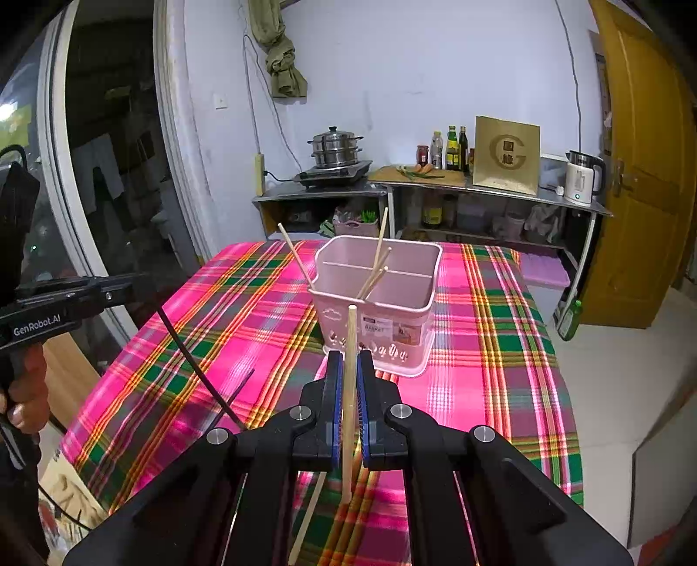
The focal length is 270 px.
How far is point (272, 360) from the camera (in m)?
0.374
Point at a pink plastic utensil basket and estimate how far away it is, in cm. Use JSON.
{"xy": [395, 317], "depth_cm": 28.1}
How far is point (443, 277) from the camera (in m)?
0.497
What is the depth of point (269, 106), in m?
1.261
